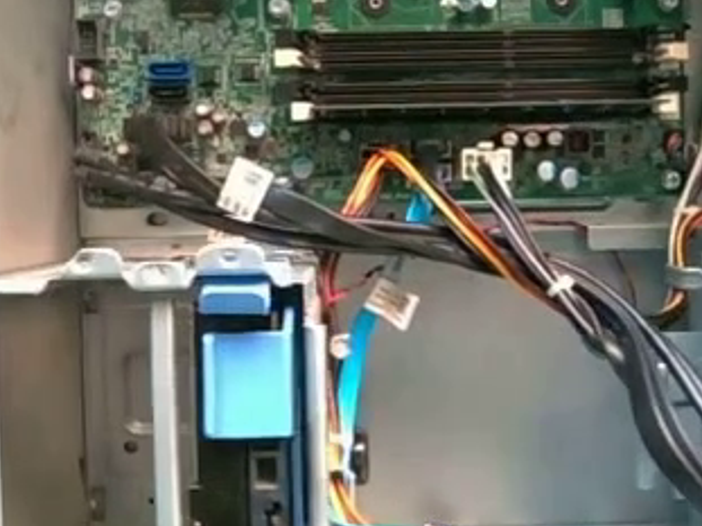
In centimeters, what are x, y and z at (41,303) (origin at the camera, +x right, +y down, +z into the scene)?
(-11.1, 1.5, 32.2)

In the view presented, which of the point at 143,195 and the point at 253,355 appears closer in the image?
the point at 253,355

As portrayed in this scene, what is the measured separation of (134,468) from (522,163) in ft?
0.670

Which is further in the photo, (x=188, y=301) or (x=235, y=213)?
(x=235, y=213)

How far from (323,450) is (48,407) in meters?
0.139

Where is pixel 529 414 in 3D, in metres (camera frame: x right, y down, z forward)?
(0.077, 0.065, 0.385)

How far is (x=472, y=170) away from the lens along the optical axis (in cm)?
33.8

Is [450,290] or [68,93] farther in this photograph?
[450,290]

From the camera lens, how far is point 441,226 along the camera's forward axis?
318 millimetres

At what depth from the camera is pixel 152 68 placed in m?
0.346

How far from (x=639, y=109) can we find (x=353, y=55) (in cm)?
11.5

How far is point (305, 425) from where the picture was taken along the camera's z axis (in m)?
0.234

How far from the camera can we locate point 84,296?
0.373m

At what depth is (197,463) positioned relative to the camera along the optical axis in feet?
0.745

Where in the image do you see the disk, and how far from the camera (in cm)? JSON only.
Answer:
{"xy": [244, 382], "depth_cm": 22.2}

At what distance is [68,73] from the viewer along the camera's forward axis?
1.144 feet

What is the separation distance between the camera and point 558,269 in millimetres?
310

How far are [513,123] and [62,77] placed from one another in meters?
0.177
